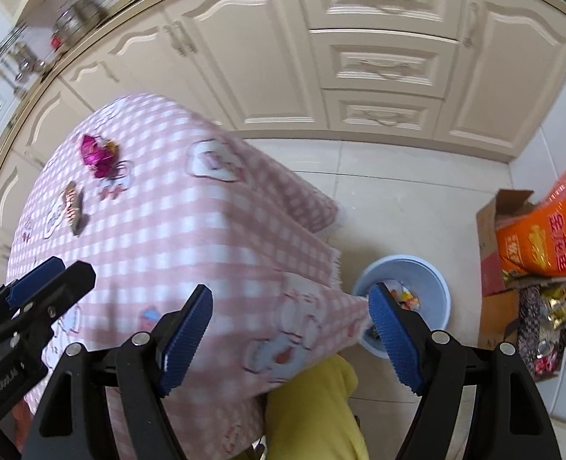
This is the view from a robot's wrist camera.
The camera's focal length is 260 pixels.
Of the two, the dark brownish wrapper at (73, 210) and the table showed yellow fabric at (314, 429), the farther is the table showed yellow fabric.
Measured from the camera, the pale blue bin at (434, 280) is 53.4 centimeters away.
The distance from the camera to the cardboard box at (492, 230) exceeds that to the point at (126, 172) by 36.0 centimeters.
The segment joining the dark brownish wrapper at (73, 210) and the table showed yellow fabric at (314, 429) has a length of 41.6 centimeters.
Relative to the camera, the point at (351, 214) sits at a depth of 89.6 centimeters.
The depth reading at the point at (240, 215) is 20.0 centimeters.
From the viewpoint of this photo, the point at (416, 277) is 61.8 centimeters away.
